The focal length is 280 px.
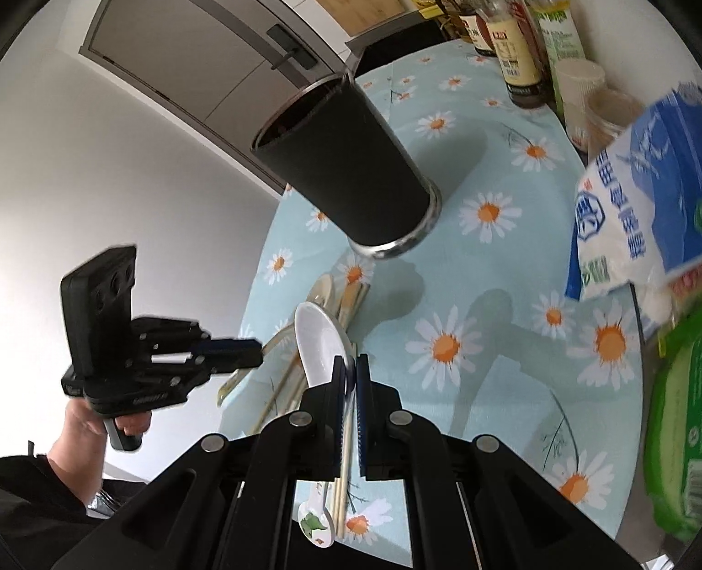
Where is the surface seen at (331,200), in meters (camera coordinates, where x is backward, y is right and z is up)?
(-0.235, -0.017, 0.073)

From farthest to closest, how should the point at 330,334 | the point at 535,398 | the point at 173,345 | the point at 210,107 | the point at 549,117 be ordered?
the point at 210,107 > the point at 549,117 > the point at 173,345 > the point at 535,398 > the point at 330,334

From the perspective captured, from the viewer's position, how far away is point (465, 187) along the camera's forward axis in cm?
26.5

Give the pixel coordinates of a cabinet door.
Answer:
[241, 52]

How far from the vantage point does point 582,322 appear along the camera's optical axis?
15.1 centimetres

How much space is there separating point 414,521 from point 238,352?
18.5 centimetres

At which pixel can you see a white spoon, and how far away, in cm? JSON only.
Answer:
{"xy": [321, 349], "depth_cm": 13.3}

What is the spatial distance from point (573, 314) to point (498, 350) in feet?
0.220

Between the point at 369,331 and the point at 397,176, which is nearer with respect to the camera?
the point at 397,176

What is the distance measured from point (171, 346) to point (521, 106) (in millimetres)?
473

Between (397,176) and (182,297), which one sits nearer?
(397,176)

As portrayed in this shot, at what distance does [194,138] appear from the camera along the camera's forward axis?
1.334 m

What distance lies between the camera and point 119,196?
3.212 ft

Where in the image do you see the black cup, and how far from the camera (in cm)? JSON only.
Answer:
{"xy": [346, 174], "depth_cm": 20.8}

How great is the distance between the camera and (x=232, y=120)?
1269 mm

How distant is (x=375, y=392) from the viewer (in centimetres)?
9.3

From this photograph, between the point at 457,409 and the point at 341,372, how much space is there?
132 mm

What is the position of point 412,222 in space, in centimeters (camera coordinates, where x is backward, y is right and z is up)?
(-26.6, 6.0, 6.1)

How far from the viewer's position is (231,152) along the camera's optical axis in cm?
147.1

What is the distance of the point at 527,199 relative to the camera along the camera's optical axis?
0.710ft
